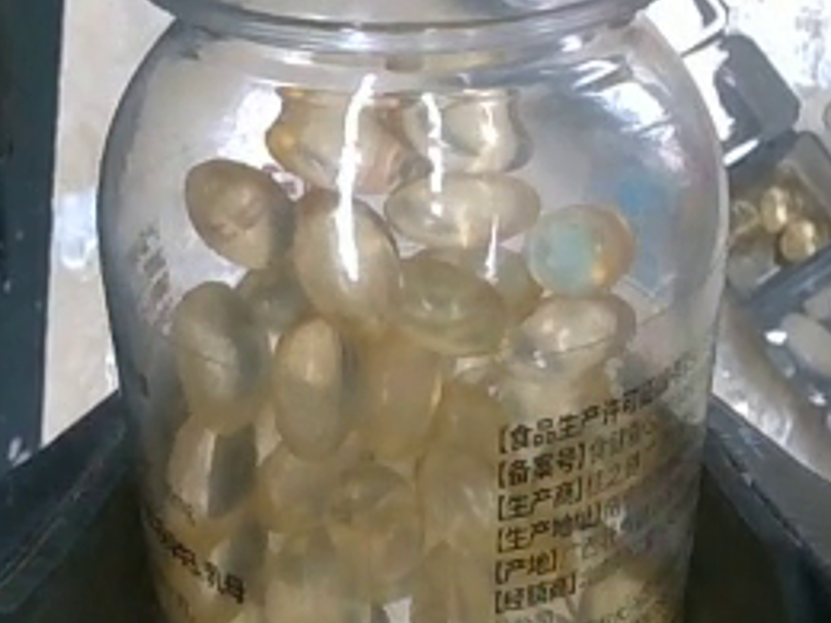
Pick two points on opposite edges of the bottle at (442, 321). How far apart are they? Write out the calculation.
True size ≈ 4.7 cm
Opposite edges: (113, 321), (714, 321)
Size in the image = 714 − 113 = 601 px
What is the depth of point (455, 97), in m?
0.08
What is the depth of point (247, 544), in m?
0.10
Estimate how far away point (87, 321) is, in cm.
31.8
